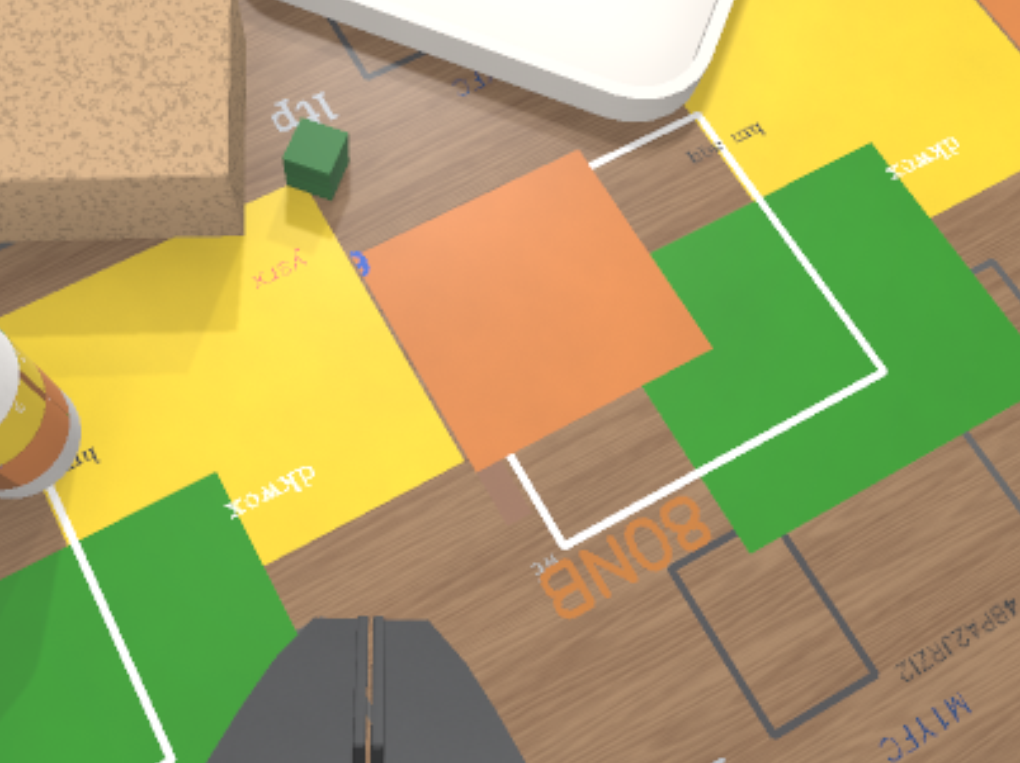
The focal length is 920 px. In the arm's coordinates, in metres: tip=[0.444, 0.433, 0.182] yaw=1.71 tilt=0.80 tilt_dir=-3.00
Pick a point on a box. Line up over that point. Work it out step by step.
Box: at (92, 105)
Going straight down, the gripper lands at: (372, 679)
Offset right in the image ≈ -0.114 m
Offset up in the image ≈ 0.217 m
Image right, in the arm's axes = (cos(yaw), sin(yaw)) = (cos(1.71), sin(1.71)) = (-0.139, 0.990)
Image up, in the arm's axes = (-sin(yaw), cos(yaw)) = (-0.990, -0.139)
Move = offset right × image right + offset up × image up = -0.114 × (-0.139, 0.990) + 0.217 × (-0.990, -0.139) = (-0.199, -0.143) m
Goal = tip + move = (0.444, 0.433) + (-0.199, -0.143) = (0.245, 0.290) m
Length of the move = √((-0.199)² + (-0.143)²) = 0.245 m
Lined up already (within 0.02 m)? 0.245 ≥ 0.02, so no
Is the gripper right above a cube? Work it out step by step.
Cube: at (315, 158)
Going straight down, the gripper lands at: (372, 679)
Offset right in the image ≈ -0.028 m
Offset up in the image ≈ 0.212 m
Image right, in the arm's axes = (cos(yaw), sin(yaw)) = (cos(1.71), sin(1.71)) = (-0.139, 0.990)
Image up, in the arm's axes = (-sin(yaw), cos(yaw)) = (-0.990, -0.139)
Move = offset right × image right + offset up × image up = -0.028 × (-0.139, 0.990) + 0.212 × (-0.990, -0.139) = (-0.206, -0.057) m
Goal = tip + move = (0.444, 0.433) + (-0.206, -0.057) = (0.238, 0.376) m
Length of the move = √((-0.206)² + (-0.057)²) = 0.214 m
Lined up (within 0.02 m)? 0.214 ≥ 0.02, so no
